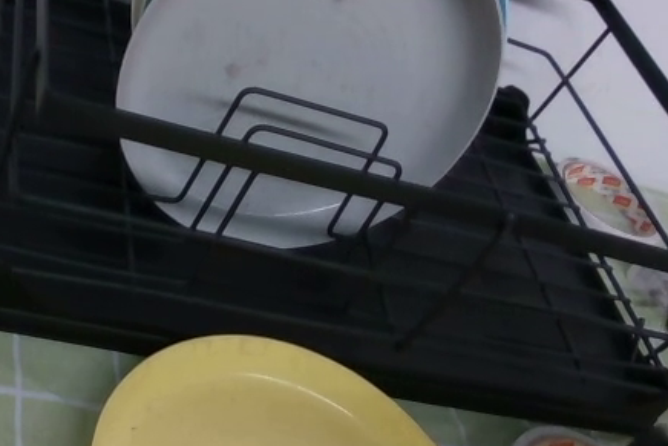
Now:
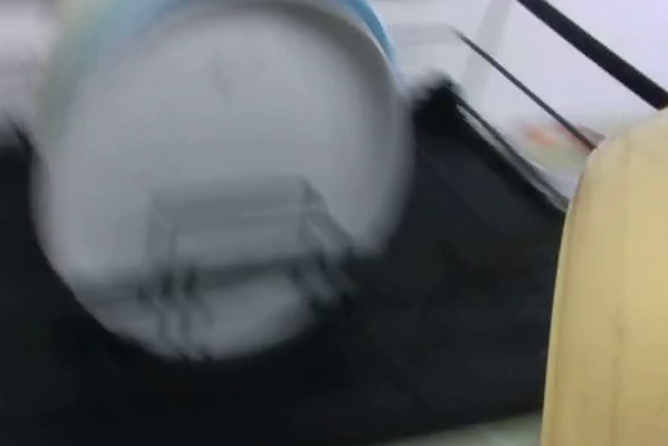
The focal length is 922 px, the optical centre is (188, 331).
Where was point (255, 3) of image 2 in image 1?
out of view
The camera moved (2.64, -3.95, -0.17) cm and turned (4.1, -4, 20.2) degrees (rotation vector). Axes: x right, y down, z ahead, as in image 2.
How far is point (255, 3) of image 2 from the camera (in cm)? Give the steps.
Same point in image 1: out of view, so can't triangulate
Estimated depth ≈ 45.6 cm
